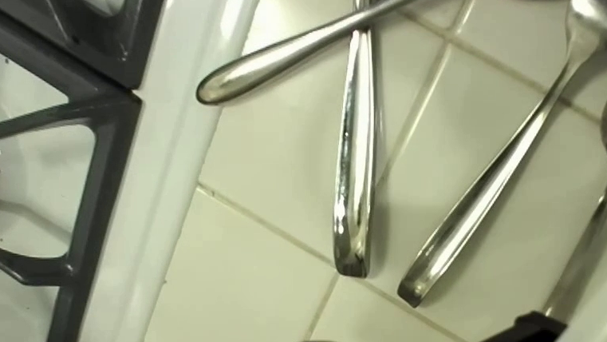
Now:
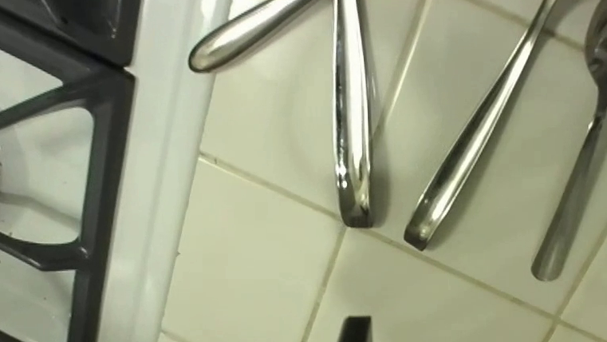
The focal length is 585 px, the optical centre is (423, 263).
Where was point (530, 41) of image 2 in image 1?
[545, 109]
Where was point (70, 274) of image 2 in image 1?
[54, 290]
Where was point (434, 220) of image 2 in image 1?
[431, 277]
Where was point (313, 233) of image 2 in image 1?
[304, 277]
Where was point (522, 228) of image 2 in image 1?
[520, 296]
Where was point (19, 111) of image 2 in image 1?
[21, 124]
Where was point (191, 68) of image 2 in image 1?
[199, 99]
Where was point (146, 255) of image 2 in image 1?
[133, 279]
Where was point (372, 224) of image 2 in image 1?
[365, 273]
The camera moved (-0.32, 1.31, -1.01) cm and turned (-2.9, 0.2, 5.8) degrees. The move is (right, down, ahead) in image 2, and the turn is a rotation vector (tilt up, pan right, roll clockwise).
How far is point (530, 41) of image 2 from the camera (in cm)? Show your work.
In image 1: (545, 109)
Lens distortion: small
With the camera's turn undone = (545, 109) rotated by (2.9, -0.2, -5.8) degrees = (527, 65)
Shift in y = 65 − 41 = 24 px
Pixels from centre = 65 − 263 = -198 px
Depth = (focal length × move down − pixels from centre × move ahead) ÷ shift = (585 × 1.31 − (-198) × (-1.01)) ÷ 24 = (766.35 − 199.98) ÷ 24 = 566.37 ÷ 24 = 23.6 cm
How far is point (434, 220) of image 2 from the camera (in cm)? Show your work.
In image 1: (431, 277)
Lens distortion: small
With the camera's turn undone = (431, 277) rotated by (2.9, -0.2, -5.8) degrees = (429, 247)
Shift in y = 247 − 220 = 27 px
Pixels from centre = 247 − 263 = -16 px
Depth = (focal length × move down − pixels from centre × move ahead) ÷ shift = (585 × 1.31 − (-16) × (-1.01)) ÷ 27 = (766.35 − 16.16) ÷ 27 = 750.19 ÷ 27 = 27.8 cm
